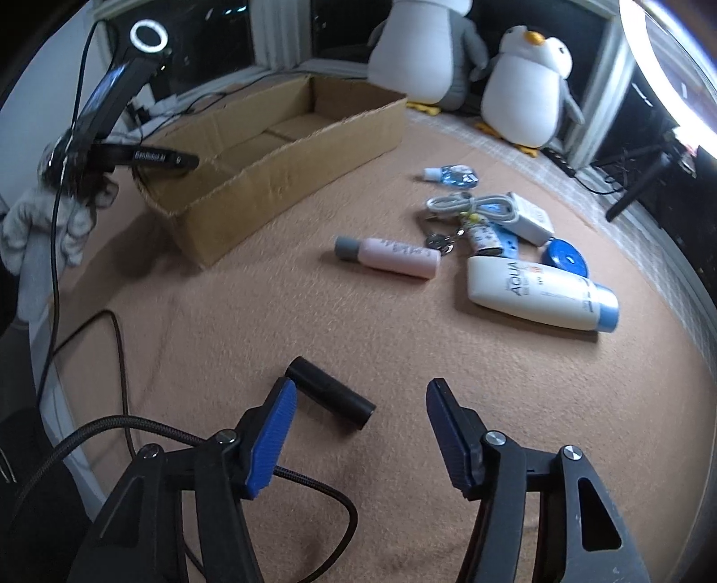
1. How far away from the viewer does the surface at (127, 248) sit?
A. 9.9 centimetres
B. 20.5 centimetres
B. 20.5 centimetres
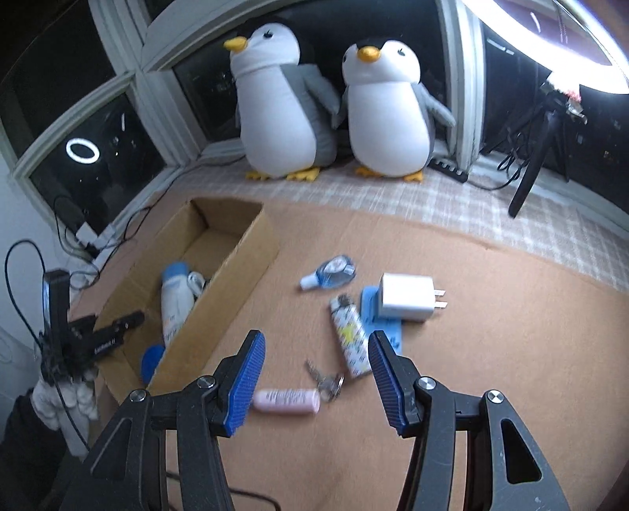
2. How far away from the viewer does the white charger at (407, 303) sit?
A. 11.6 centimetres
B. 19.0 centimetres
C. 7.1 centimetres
B. 19.0 centimetres
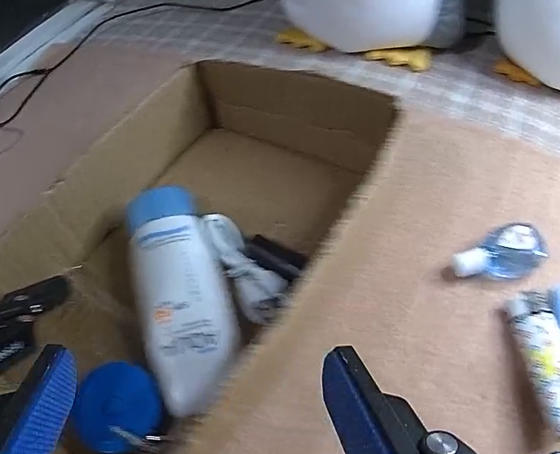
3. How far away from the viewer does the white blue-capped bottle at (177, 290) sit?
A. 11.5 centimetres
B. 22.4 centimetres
B. 22.4 centimetres
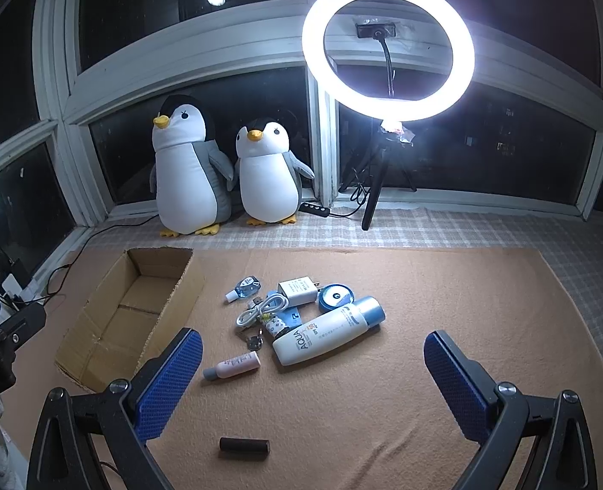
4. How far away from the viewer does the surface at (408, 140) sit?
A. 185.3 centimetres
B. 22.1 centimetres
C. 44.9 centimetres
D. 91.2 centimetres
C. 44.9 centimetres
